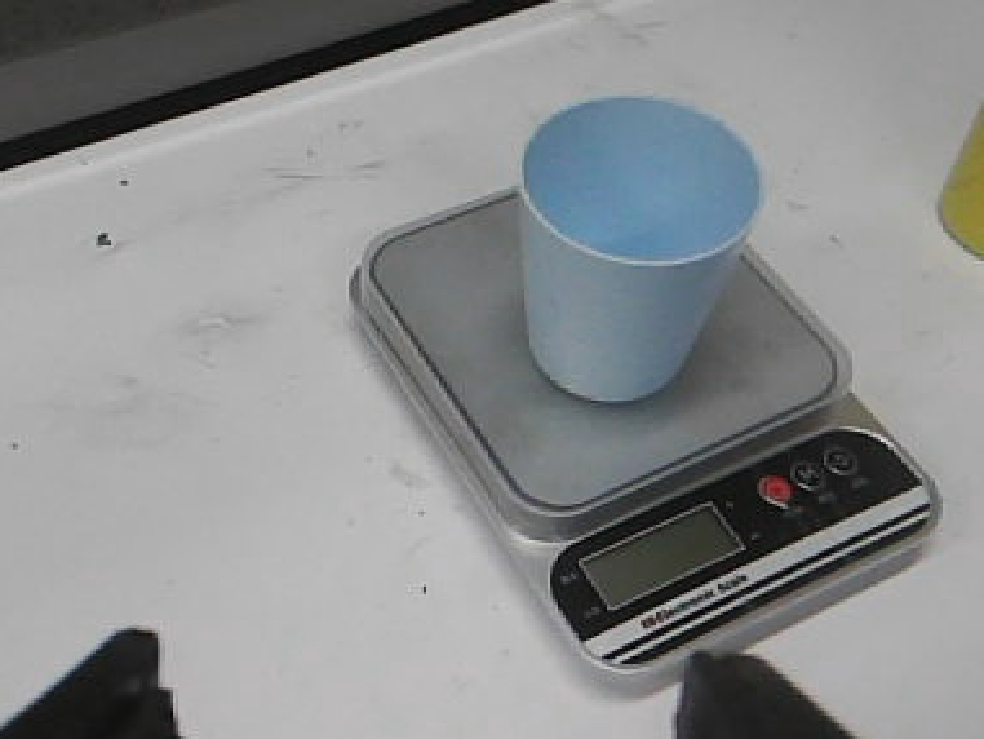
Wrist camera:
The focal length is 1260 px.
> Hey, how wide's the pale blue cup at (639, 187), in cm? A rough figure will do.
7 cm
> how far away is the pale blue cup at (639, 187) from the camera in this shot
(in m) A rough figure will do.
It's roughly 0.43 m from the lens.
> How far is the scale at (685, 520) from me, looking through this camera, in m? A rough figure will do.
Close to 0.43 m.
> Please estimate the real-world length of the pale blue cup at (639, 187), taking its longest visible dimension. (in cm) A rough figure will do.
My estimate is 10 cm.
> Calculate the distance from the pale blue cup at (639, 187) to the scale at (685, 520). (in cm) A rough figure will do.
Somewhere around 12 cm.
